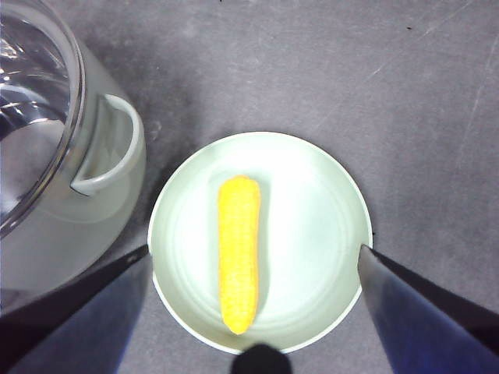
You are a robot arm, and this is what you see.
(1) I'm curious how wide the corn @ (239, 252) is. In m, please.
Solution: ~0.034 m
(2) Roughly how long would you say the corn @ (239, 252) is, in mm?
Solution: ~136 mm
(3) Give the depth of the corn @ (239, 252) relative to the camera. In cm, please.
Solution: ~29.9 cm
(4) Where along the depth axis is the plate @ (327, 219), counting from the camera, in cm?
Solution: ~33.9 cm
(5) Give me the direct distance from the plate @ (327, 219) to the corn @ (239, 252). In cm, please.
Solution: ~9.5 cm
